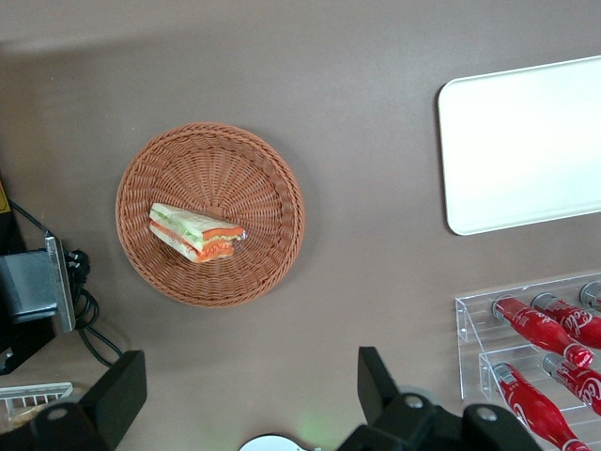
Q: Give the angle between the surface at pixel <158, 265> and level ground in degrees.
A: 50
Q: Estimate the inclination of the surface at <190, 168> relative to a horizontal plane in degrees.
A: 9
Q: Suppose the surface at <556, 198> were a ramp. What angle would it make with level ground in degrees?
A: 0
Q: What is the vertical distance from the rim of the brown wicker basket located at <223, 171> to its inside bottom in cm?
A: 5.0
